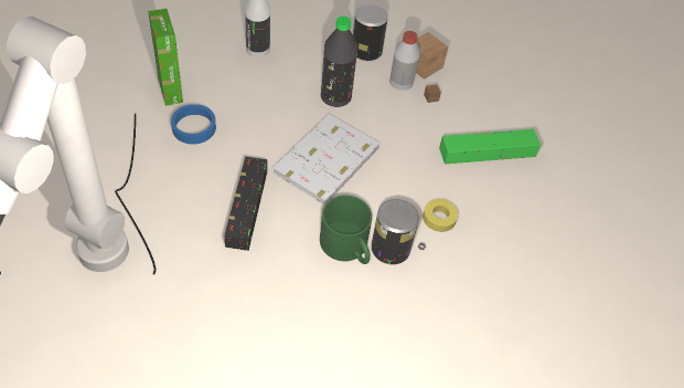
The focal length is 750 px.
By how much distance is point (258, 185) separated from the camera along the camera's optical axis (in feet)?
4.688

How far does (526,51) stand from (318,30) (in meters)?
0.499

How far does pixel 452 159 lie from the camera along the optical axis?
1.542 metres

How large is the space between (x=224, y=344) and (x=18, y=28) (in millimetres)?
607

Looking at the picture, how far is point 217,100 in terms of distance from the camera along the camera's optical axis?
63.50 inches

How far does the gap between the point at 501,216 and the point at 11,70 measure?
1101 mm

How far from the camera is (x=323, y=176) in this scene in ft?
4.872

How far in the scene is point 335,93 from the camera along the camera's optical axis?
5.231 ft

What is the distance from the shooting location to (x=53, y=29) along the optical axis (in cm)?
95.8

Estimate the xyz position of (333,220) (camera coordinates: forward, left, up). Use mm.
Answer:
(1426, 16, -50)

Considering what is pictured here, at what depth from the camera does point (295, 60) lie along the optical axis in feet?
5.608

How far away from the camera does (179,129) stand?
151.9 cm

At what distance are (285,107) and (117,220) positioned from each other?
48.9cm

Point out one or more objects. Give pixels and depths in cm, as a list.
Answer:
- bottle (257, 22): 162.5 cm
- mug (345, 221): 143.6 cm

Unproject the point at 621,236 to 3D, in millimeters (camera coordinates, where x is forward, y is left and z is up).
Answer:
(1474, -539, -80)
